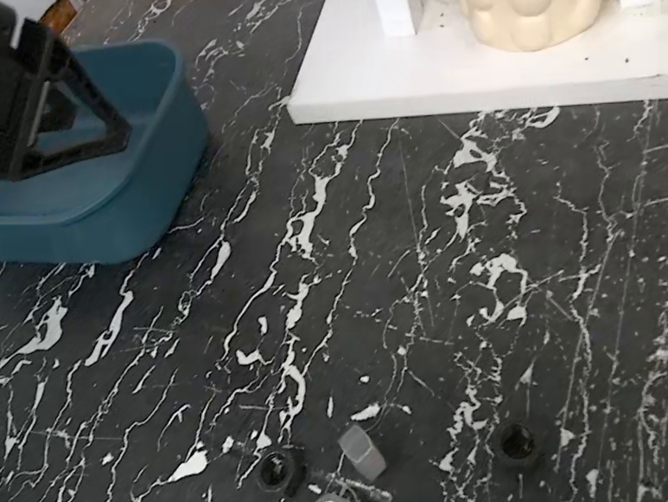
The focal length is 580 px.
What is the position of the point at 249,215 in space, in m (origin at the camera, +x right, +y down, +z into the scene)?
(-0.058, -0.022, 0.406)

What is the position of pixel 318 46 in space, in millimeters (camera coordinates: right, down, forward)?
(-12, -152, 468)

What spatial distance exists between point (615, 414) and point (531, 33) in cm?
23.2

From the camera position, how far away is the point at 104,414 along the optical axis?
0.352 metres

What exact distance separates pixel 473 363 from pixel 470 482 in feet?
0.181

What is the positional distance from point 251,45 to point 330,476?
1.225 feet

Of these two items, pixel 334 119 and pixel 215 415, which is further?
pixel 334 119

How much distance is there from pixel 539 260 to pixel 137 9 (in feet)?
1.709

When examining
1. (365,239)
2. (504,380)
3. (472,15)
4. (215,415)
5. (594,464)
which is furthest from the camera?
(472,15)

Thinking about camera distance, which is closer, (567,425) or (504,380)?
(567,425)

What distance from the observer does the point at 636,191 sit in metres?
0.318

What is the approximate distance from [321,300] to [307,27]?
270 mm

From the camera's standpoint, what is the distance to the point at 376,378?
0.307m

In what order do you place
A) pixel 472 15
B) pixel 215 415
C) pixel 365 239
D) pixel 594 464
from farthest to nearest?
pixel 472 15
pixel 365 239
pixel 215 415
pixel 594 464

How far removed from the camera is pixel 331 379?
31.5cm

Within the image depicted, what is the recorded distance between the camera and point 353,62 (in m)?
0.441

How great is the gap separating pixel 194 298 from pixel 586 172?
0.253 metres

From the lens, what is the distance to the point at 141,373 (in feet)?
1.182

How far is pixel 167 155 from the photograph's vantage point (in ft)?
1.348

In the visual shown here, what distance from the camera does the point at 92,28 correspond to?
64.8 cm

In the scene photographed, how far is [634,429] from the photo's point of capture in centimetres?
25.1

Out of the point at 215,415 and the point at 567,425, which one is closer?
the point at 567,425

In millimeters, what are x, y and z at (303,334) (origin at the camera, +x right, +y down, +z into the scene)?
(-17, 46, 337)
